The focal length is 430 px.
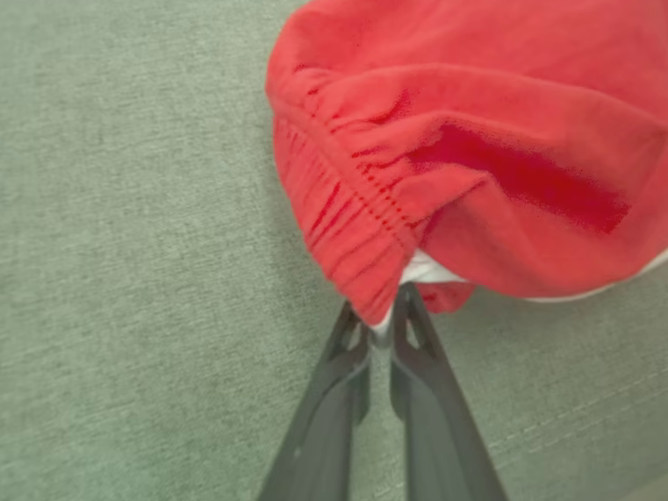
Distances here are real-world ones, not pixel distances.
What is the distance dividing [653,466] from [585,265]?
0.292ft

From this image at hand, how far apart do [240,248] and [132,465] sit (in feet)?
0.229

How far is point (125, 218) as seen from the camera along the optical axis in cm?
14.6

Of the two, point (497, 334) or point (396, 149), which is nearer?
point (396, 149)

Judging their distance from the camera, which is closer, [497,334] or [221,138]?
[497,334]

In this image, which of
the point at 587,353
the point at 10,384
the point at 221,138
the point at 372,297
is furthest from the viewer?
the point at 221,138

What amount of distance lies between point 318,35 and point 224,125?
0.162 feet

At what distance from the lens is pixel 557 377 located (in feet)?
0.453

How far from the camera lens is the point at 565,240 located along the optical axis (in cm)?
12.9

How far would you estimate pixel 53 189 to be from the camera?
15.1cm

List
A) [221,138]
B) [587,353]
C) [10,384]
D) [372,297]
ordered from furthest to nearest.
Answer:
[221,138] > [587,353] > [10,384] > [372,297]

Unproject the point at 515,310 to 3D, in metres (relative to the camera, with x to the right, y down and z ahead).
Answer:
(0.064, 0.021, 0.144)

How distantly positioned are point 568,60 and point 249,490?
0.166 meters

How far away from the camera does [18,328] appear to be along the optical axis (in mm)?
128

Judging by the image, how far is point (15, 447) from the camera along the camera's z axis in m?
0.116

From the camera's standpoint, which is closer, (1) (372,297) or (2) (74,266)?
(1) (372,297)

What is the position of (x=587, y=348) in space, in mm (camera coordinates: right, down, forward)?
(91, 35, 142)

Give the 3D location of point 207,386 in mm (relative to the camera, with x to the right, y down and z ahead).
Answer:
(-37, 40, 125)

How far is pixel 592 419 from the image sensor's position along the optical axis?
0.137m

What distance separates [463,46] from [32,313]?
0.158 m

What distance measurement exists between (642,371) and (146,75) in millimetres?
224

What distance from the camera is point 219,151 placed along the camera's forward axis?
0.161 m

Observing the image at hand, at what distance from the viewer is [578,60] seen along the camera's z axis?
137mm
